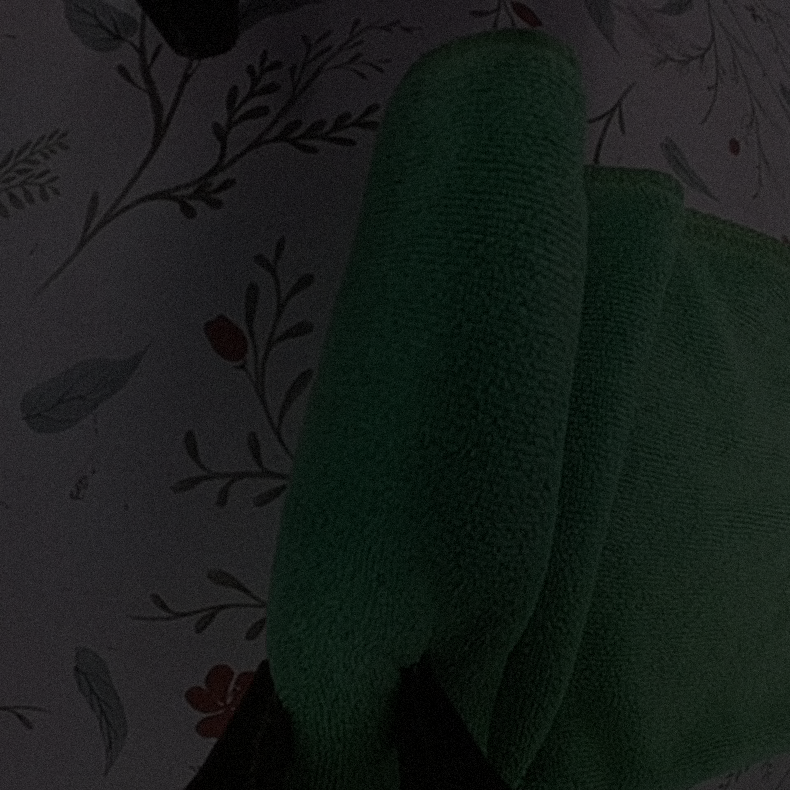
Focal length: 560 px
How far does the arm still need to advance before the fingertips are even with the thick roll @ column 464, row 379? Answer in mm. 11 millimetres
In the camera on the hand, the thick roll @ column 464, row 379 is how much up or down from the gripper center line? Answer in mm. up 55 millimetres
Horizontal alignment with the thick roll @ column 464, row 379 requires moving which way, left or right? right
